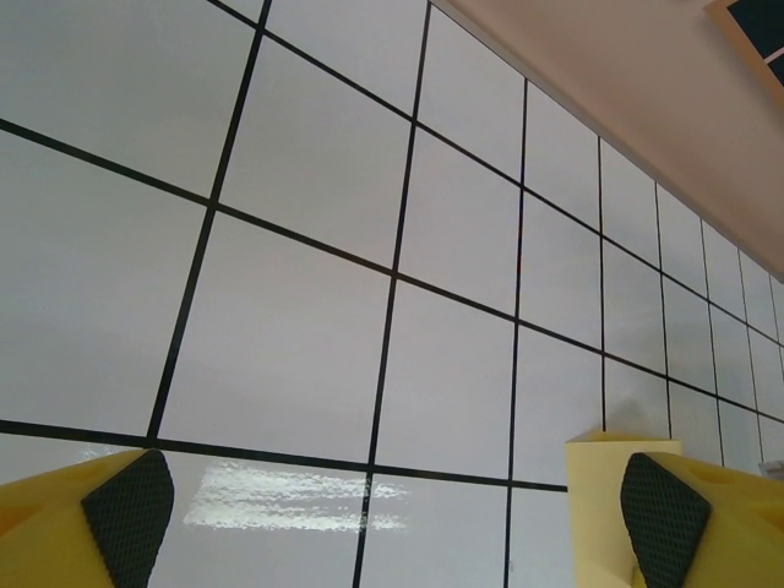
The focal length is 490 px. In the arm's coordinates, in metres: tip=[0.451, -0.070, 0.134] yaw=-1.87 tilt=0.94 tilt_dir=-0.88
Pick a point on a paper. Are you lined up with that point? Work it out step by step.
Paper: pixel (603, 459)
Where the gripper would land if lowered vertically: (202, 453)
Error right in the picture: about 0.269 m
Error up in the picture: about -0.009 m
Picture right, in the arm's axes = (cos(yaw), sin(yaw)) = (cos(-1.87), sin(-1.87)) = (-0.295, -0.956)
Picture up, in the arm's axes = (-sin(yaw), cos(yaw)) = (0.956, -0.295)
Move = error right * picture right + error up * picture up = 0.269 * (-0.295, -0.956) + (-0.009) * (0.956, -0.295) = (-0.088, -0.255) m
Target = tip + move = (0.451, -0.070) + (-0.088, -0.255) = (0.363, -0.325) m
Length of the move = sqrt((-0.088)^2 + (-0.255)^2) = 0.270 m
Lined up (within 0.02 m)? 0.270 >= 0.02, so no
